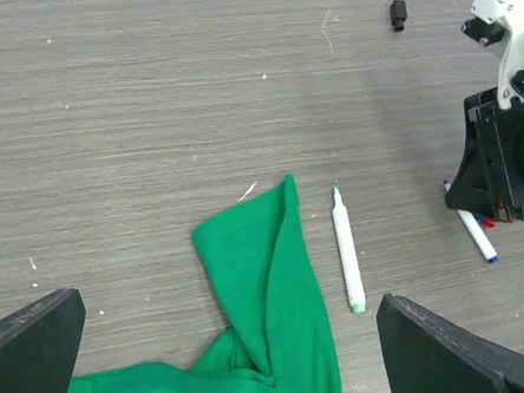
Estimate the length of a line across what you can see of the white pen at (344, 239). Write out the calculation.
Physical span ≈ 11.1 cm
Opposite edges: (335, 188), (359, 312)
Span in pixels = √((359 - 335)² + (312 - 188)²) = 126 px
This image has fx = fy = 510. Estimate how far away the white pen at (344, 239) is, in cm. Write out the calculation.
Depth = focal length × physical span / span in pixels = 510 × 11.1 / 126 = 44.9 cm
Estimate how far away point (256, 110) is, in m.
0.473
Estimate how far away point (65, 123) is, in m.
0.440
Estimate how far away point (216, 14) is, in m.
0.502
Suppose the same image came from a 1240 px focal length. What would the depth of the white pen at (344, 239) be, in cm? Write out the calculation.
Depth = focal length × physical span / span in pixels = 1240 × 11.1 / 126 = 109.2 cm
